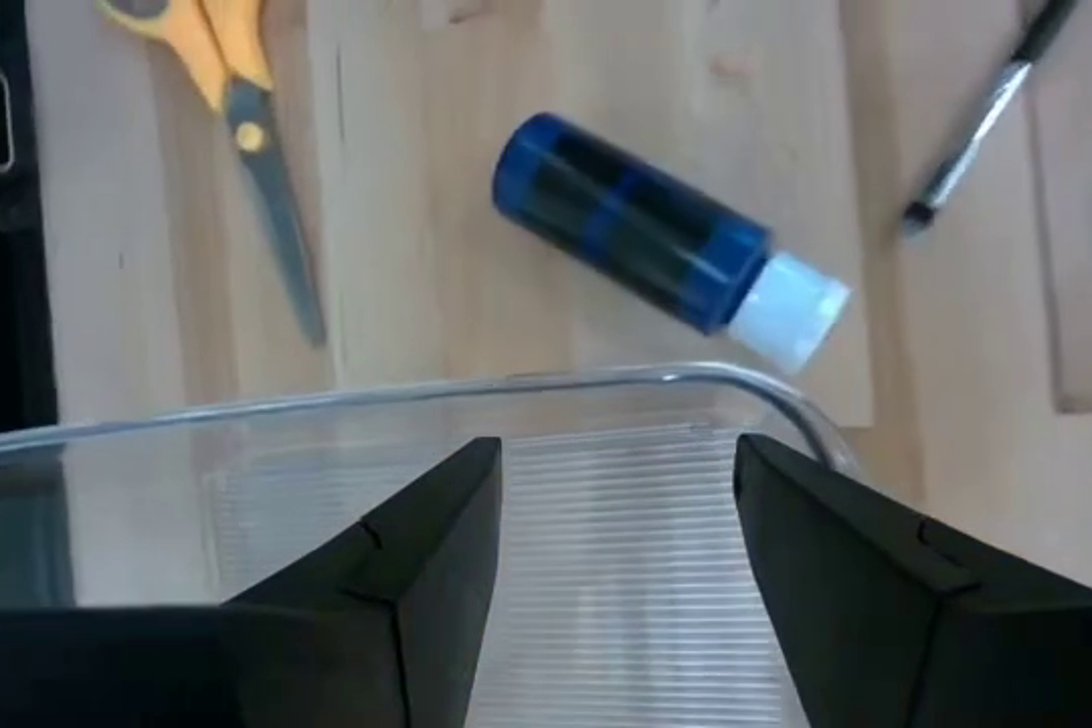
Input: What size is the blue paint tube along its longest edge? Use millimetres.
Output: Roughly 98 mm
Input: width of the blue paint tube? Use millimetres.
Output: Roughly 31 mm
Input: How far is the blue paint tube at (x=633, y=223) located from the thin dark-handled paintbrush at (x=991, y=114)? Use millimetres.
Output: Roughly 99 mm
